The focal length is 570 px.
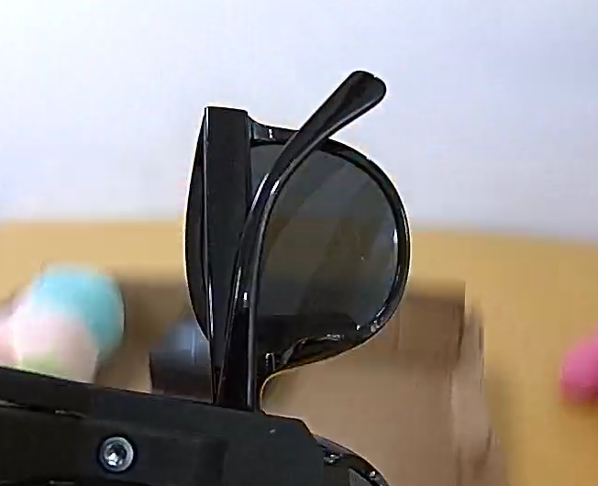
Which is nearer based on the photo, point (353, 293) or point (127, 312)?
point (353, 293)

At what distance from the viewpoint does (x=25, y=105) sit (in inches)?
42.34

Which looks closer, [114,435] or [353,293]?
[114,435]

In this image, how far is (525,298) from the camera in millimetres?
717

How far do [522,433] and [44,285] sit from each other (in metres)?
0.46

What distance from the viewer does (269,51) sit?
981 mm

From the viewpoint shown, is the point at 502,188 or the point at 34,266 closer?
the point at 34,266

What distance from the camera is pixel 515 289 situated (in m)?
0.75

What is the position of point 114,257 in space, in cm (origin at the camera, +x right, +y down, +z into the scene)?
(-30.1, 1.9, 89.1)

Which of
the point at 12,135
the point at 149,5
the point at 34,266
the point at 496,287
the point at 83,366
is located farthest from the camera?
the point at 12,135

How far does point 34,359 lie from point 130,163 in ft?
2.39

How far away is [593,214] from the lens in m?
0.97

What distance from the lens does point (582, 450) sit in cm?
41.6

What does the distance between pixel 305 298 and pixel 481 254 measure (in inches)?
31.95

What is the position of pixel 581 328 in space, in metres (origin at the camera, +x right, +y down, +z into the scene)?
(0.356, 0.090, 0.636)

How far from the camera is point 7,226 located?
115.2 centimetres

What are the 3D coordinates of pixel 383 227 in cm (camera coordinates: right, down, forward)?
(2.1, -0.4, 13.8)

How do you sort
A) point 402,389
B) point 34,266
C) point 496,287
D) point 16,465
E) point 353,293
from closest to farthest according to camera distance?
1. point 16,465
2. point 353,293
3. point 402,389
4. point 496,287
5. point 34,266

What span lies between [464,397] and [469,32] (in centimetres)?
74.7

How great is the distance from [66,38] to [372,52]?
592mm

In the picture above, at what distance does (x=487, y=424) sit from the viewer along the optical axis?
340 millimetres

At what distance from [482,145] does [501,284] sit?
1.045 ft

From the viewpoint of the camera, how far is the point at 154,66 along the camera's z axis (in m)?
1.02
